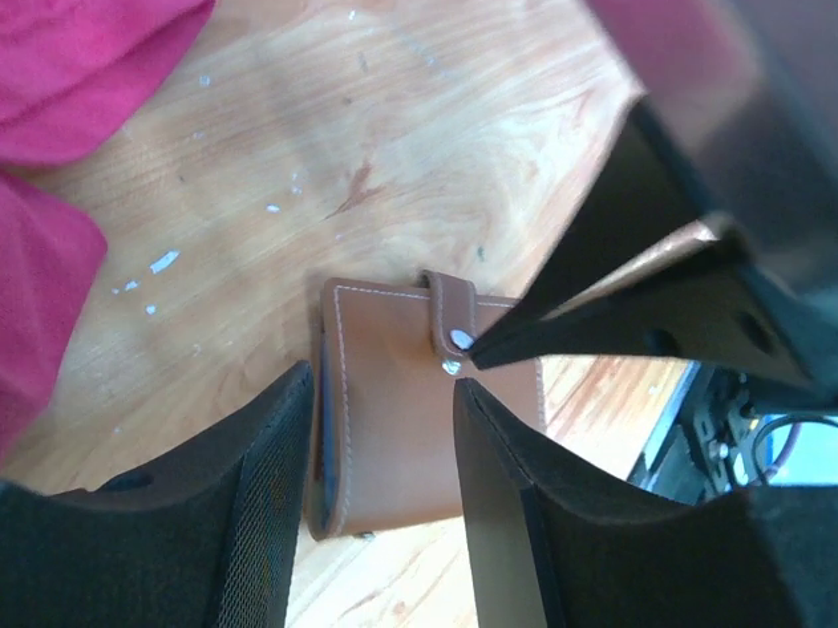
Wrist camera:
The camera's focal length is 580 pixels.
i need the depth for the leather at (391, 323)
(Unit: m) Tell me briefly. The depth of the leather at (391, 323) is 0.185 meters.
